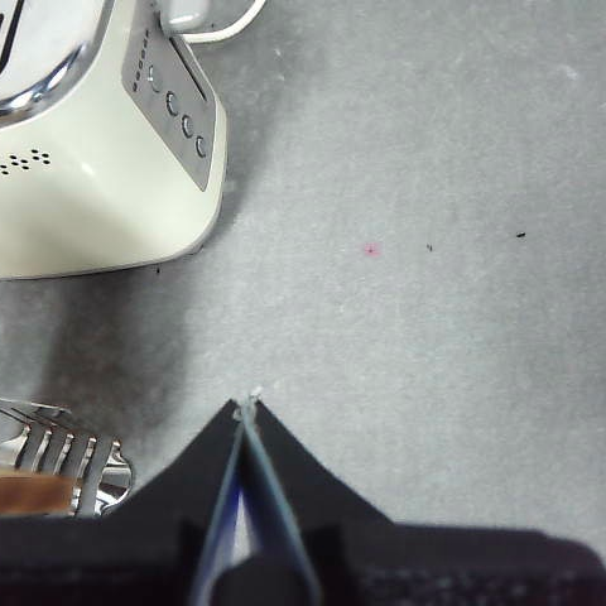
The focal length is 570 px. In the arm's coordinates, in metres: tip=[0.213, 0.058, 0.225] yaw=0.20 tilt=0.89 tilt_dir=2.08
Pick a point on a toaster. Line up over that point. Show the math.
Toaster: pixel (29, 138)
Spot straight below the gripper: (382, 513)
Offset right in the image ≈ -0.133 m
Offset up in the image ≈ 0.158 m
Image right, in the arm's axes = (cos(yaw), sin(yaw)) = (cos(0.20), sin(0.20)) = (0.980, 0.199)
Image up, in the arm's axes = (-sin(yaw), cos(yaw)) = (-0.199, 0.980)
Move = offset right × image right + offset up × image up = -0.133 × (0.980, 0.199) + 0.158 × (-0.199, 0.980) = (-0.162, 0.128) m
New position = tip + move = (0.213, 0.058) + (-0.162, 0.128) = (0.051, 0.186) m
Length of the move = √((-0.162)² + 0.128²) = 0.206 m
Lined up already (within 0.02 m)? 0.206 ≥ 0.02, so no
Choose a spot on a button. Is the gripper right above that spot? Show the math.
Button: pixel (172, 104)
Spot straight below the gripper: (382, 513)
Offset right in the image ≈ -0.087 m
Offset up in the image ≈ 0.219 m
Image right, in the arm's axes = (cos(yaw), sin(yaw)) = (cos(0.20), sin(0.20)) = (0.980, 0.199)
Image up, in the arm's axes = (-sin(yaw), cos(yaw)) = (-0.199, 0.980)
Move = offset right × image right + offset up × image up = -0.087 × (0.980, 0.199) + 0.219 × (-0.199, 0.980) = (-0.129, 0.197) m
New position = tip + move = (0.213, 0.058) + (-0.129, 0.197) = (0.084, 0.255) m
Length of the move = √((-0.129)² + 0.197²) = 0.235 m
Lined up (within 0.02 m)? 0.235 ≥ 0.02, so no
